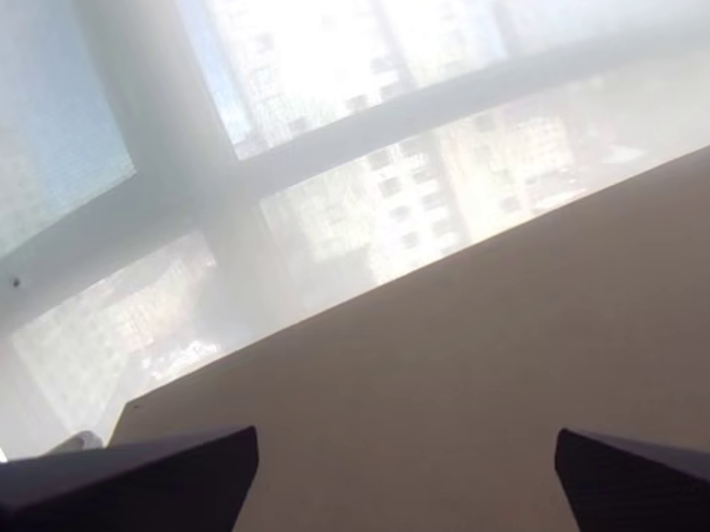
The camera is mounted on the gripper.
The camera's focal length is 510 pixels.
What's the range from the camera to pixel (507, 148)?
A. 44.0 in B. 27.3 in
B. 27.3 in
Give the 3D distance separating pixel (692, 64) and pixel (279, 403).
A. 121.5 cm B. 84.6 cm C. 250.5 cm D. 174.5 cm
B. 84.6 cm
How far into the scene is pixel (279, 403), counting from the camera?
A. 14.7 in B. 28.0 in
A. 14.7 in
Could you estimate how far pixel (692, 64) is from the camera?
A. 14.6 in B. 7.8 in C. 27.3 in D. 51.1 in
C. 27.3 in
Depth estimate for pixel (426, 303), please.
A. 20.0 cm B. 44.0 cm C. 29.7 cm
B. 44.0 cm
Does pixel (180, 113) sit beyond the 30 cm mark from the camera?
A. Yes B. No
A. Yes
